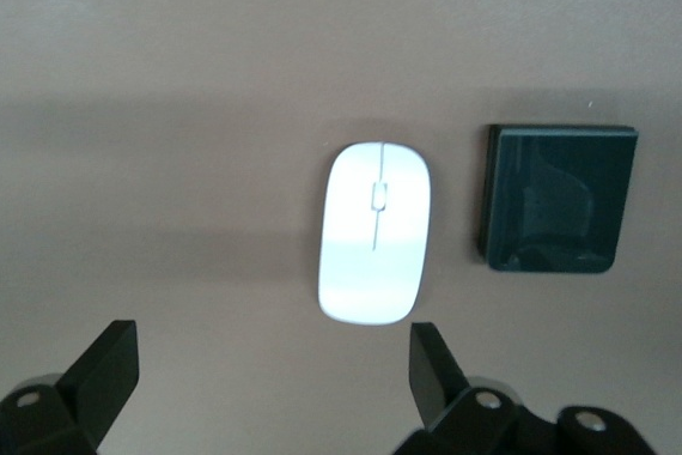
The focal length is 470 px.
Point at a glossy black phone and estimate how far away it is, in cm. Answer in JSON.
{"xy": [559, 196], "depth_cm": 24.9}
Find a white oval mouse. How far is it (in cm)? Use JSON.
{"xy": [376, 232], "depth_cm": 25.1}
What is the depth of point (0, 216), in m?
0.290
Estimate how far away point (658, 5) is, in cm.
23.5
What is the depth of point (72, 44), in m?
0.259
